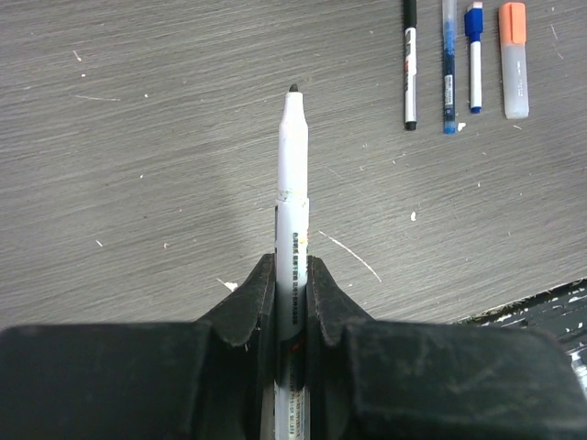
Input: Could you estimate how far pixel (x=391, y=106) is from the camera, in cm? No need to be exact. Answer in JSON.
Output: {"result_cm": 36}
Input: How far apart are pixel (x=307, y=104) and pixel (x=18, y=323) in real space, point to point, in cm? No need to be exact. Answer in JSON.
Output: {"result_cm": 32}
Input: Estimate depth: pixel (x=375, y=144). In cm, please. No need to be exact. Answer in JSON.
Output: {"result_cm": 35}
Input: From where this photo was taken, how far away is pixel (x=18, y=323), in cm? No need to be exact. Answer in JSON.
Output: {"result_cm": 30}
Input: Next, the distance between pixel (x=375, y=144) and pixel (x=451, y=398). In cm, please. No need to be exact. Answer in JSON.
Output: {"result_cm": 34}
Input: What's the range from the camera to pixel (x=63, y=133), in cm? No need to be exact. Answer in JSON.
Output: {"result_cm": 31}
